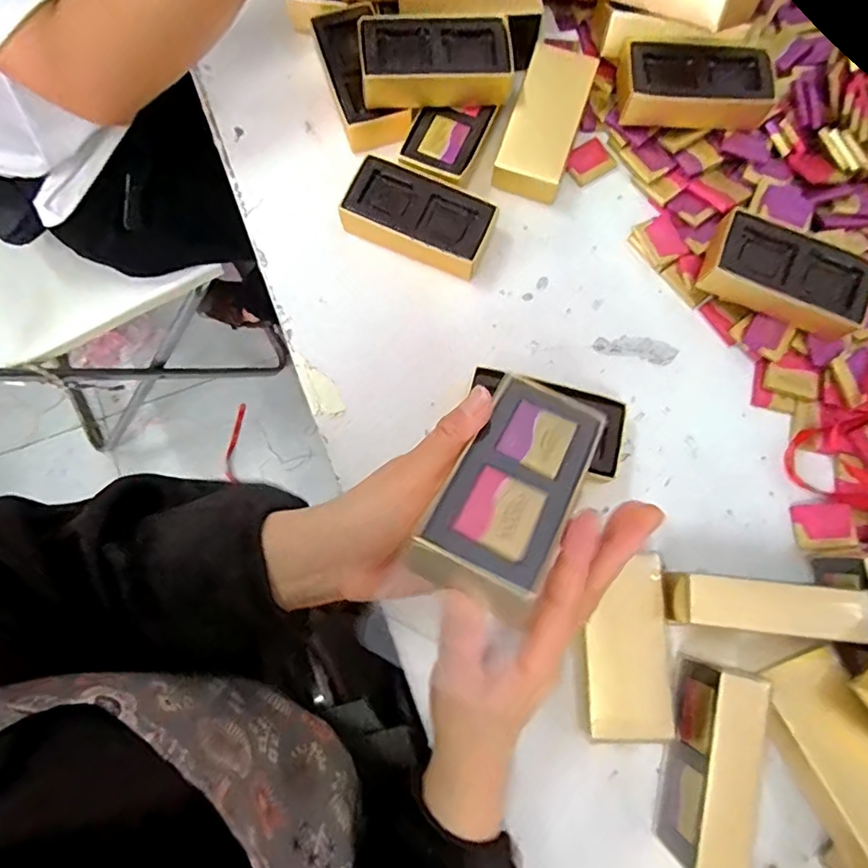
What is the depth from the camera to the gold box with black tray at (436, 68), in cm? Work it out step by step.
Edges: (360, 62), (513, 62)
Actual span across the view ≈ 11.9 cm
Span in the image = 513 - 360 = 153 px
Focal length ≈ 550 px
Distance from the camera = focal length · actual span / span in the image = 550 · 11.9 / 153 = 42.8 cm
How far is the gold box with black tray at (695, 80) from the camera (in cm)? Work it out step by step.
Edges: (616, 81), (775, 90)
Actual span across the view ≈ 12.9 cm
Span in the image = √((775 - 616)² + (90 - 81)²) = 159 px
Distance from the camera = focal length · actual span / span in the image = 550 · 12.9 / 159 = 44.6 cm
